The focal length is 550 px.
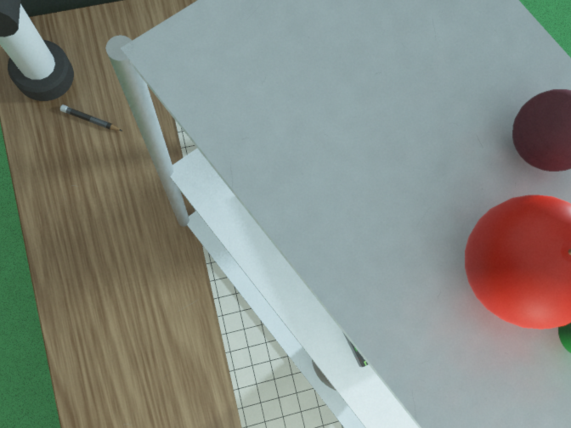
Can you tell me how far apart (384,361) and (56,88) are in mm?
617

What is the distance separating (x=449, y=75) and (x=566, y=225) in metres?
0.12

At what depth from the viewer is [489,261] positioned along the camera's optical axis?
0.804ft

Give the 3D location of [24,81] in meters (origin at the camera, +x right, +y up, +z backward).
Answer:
(-0.335, 0.171, -0.712)

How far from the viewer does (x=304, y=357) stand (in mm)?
698

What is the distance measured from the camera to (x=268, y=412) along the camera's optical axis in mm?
684

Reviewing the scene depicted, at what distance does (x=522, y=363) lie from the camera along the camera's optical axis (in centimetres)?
27.9

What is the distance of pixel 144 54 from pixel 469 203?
0.19 meters

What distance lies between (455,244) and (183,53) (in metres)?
0.18

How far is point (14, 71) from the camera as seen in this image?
2.341 feet

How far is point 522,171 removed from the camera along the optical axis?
0.994 ft

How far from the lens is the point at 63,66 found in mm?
722

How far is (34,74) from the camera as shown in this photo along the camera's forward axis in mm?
700

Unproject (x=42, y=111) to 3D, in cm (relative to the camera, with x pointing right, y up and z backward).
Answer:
(-32.5, 13.7, -74.1)

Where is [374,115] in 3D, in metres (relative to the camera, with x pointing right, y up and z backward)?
(0.049, 0.054, -0.301)

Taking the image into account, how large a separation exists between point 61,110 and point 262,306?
37.3cm

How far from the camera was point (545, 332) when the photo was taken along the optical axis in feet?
0.93

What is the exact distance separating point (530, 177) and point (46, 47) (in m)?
0.61
